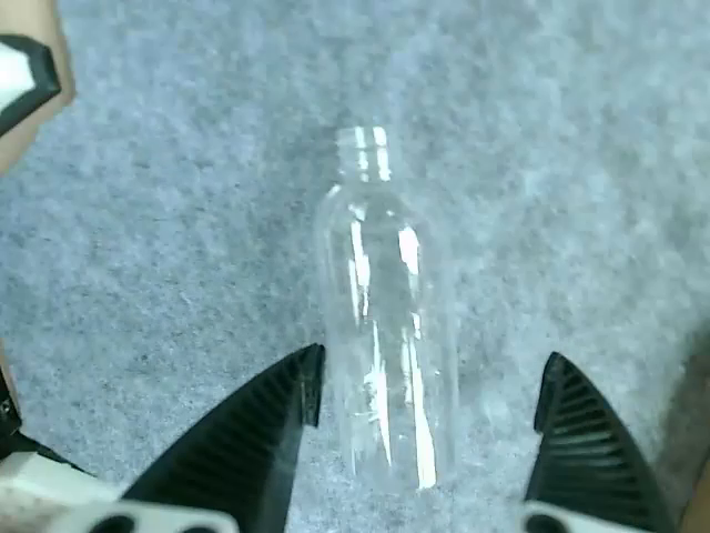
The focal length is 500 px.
Can you tell how far point (x=655, y=63) is from the camera (centimetres)? Return JSON.
Answer: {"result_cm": 15.5}
What's the distance to point (x=350, y=26) from the camera position (centimetres)? Return JSON.
Answer: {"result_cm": 15.1}
Of point (x=22, y=271) and point (x=346, y=54), which sits deeper in the scene? Return JSON.
Answer: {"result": "point (x=22, y=271)"}
